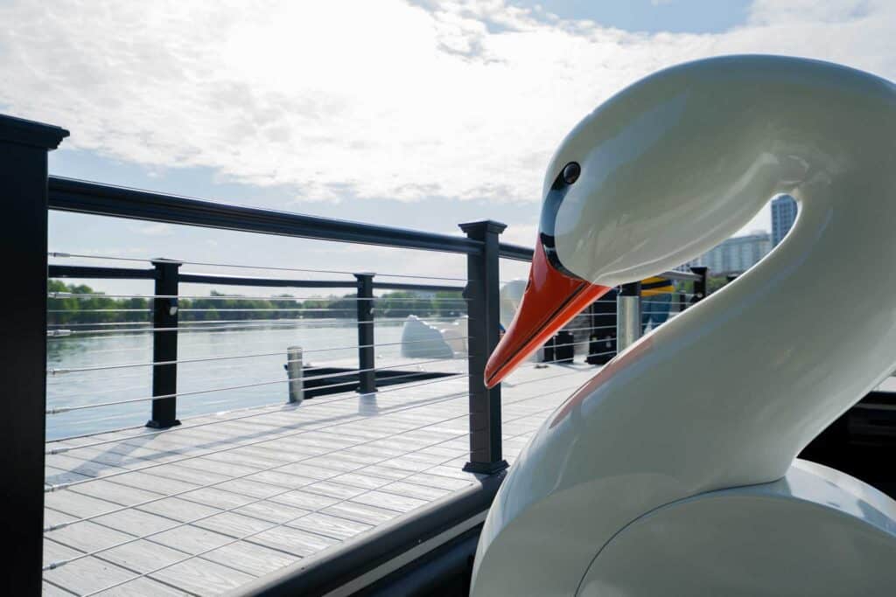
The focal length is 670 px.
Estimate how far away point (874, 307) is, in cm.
116.8
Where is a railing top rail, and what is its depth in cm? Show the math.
Position in the image: (258, 221)
Edge pixels: (52, 194), (693, 274)
Size in the image = sqrt((693 - 52)^2 + (274 - 194)^2) = 646 px
Physical size ≈ 186.8 cm
Depth = focal length * physical size / size in the image = 670 * 186.8 / 646 = 193.7 cm
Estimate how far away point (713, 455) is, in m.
1.20
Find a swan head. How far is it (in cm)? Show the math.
Position in the image: (652, 187)
Edge pixels: (486, 370), (792, 59)
Size in the image = sqrt((792 - 486)^2 + (370 - 59)^2) = 436 px
Physical size ≈ 81.6 cm
Depth = focal length * physical size / size in the image = 670 * 81.6 / 436 = 125.4 cm
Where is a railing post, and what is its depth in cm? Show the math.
Position in the image: (484, 347)
Edge pixels: (482, 222), (484, 473)
Size in the image = sqrt((484 - 482)^2 + (473 - 222)^2) = 251 px
Physical size ≈ 110.4 cm
Depth = focal length * physical size / size in the image = 670 * 110.4 / 251 = 294.7 cm
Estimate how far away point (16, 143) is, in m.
1.47
